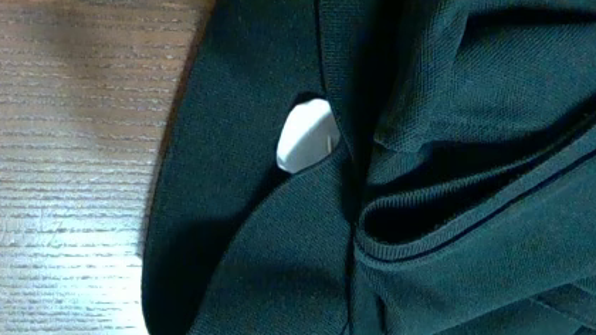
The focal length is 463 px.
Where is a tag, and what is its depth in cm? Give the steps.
Location: (306, 132)
Endpoints: (294, 107), (315, 165)
Apparent size = sqrt((315 - 294)^2 + (165 - 107)^2) = 62 px
Physical size ≈ 2.2 cm
Depth = focal length * physical size / apparent size = 463 * 2.2 / 62 = 16.4 cm
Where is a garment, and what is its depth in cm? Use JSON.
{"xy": [427, 183], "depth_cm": 15.2}
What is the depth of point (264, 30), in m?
0.152
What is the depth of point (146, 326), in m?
0.179
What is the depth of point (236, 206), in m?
0.170
